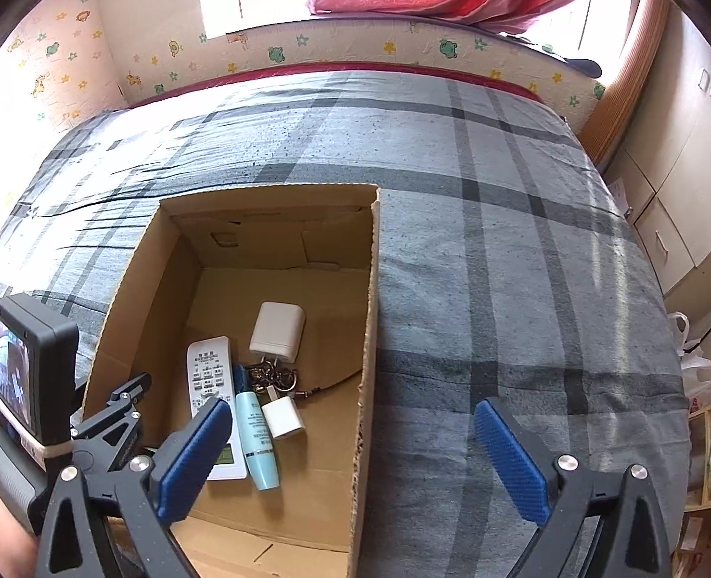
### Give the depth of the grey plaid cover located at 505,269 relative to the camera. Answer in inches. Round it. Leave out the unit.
13

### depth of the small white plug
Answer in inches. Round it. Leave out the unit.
9

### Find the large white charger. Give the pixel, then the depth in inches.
278,330, 10 inches

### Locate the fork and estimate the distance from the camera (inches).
not in view

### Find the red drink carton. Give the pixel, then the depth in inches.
not in the image

